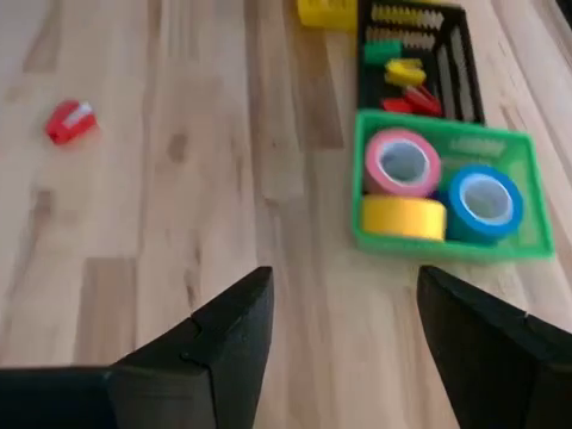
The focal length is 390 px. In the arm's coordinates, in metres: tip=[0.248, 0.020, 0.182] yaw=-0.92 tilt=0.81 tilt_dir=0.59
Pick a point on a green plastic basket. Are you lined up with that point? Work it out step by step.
Green plastic basket: pixel (467, 143)
Where the gripper would land if lowered straight down: (311, 355)
Error right in the picture ≈ 0.132 m
Error up in the picture ≈ 0.170 m
Picture right, in the arm's axes = (cos(yaw), sin(yaw)) = (cos(-0.92), sin(-0.92)) = (0.606, -0.796)
Picture up, in the arm's axes = (-sin(yaw), cos(yaw)) = (0.796, 0.606)
Move = error right × picture right + error up × picture up = 0.132 × (0.606, -0.796) + 0.170 × (0.796, 0.606) = (0.215, -0.002) m
Goal = tip + move = (0.248, 0.020) + (0.215, -0.002) = (0.463, 0.018) m
Distance to move = √(0.215² + (-0.002)²) = 0.215 m
Lined up (within 0.02 m)? 0.215 ≥ 0.02, so no
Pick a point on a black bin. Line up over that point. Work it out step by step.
Black bin: pixel (435, 37)
Where the gripper would land if lowered straight down: (311, 355)
Error right in the picture ≈ 0.131 m
Error up in the picture ≈ 0.321 m
Picture right, in the arm's axes = (cos(yaw), sin(yaw)) = (cos(-0.92), sin(-0.92)) = (0.606, -0.796)
Picture up, in the arm's axes = (-sin(yaw), cos(yaw)) = (0.796, 0.606)
Move = error right × picture right + error up × picture up = 0.131 × (0.606, -0.796) + 0.321 × (0.796, 0.606) = (0.335, 0.090) m
Goal = tip + move = (0.248, 0.020) + (0.335, 0.090) = (0.583, 0.110) m
Distance to move = √(0.335² + 0.090²) = 0.347 m
Lined up before the move (within 0.02 m)? 0.347 ≥ 0.02, so no
